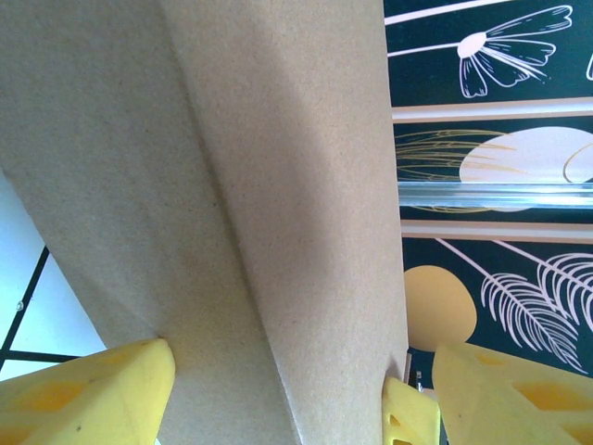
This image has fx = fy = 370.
- Judging from the image, how far is the spot at (38, 89) from the spot at (238, 363)? (Unit: cm)
- I get 7.4 cm.
- depth from camera for the spot at (238, 363)
(Unit: cm)
- Estimated at 8.9 cm.
- Distance of the spot at (513, 367) relative to the spot at (31, 122)? (Unit: cm)
- Roughly 11.4 cm in a straight line.
- how far away is the spot at (31, 122) from the camera in this shot
(Unit: cm)
- Roughly 7.8 cm.
- I'm wondering how far the spot at (266, 96) is from the spot at (321, 307). (Unit: cm)
- Estimated: 6.3 cm.
